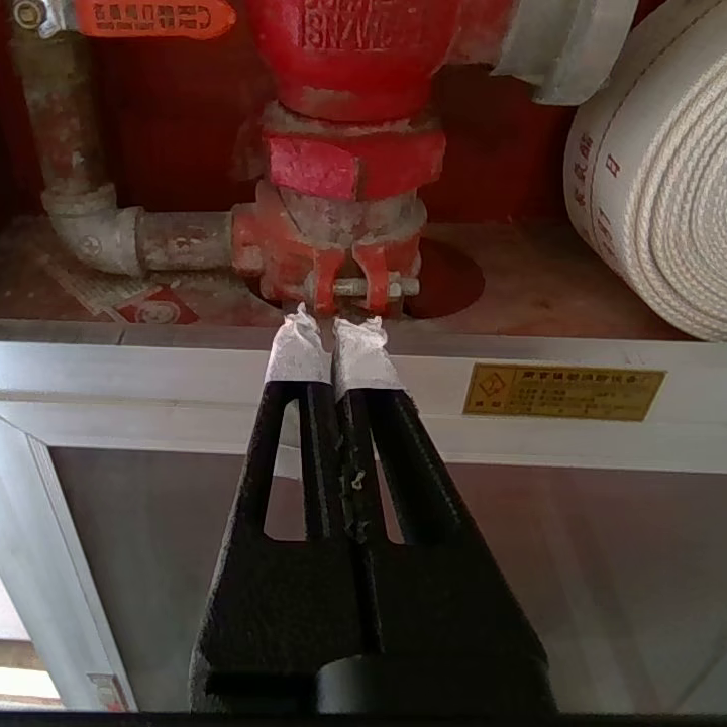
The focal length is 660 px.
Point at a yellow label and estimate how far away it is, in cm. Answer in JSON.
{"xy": [567, 392], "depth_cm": 33.4}
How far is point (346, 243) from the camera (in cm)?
34.3
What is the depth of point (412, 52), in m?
0.278
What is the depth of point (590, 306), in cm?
36.1
